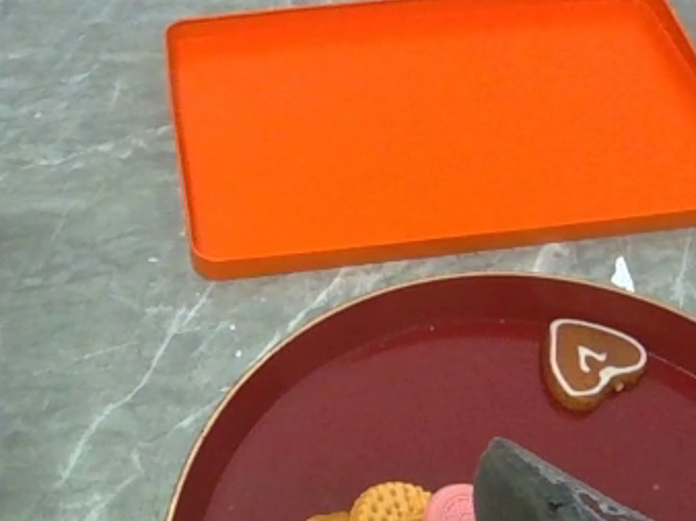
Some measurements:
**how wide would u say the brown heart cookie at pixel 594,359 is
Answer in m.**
approx. 0.041m

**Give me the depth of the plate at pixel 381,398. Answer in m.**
approx. 0.410m

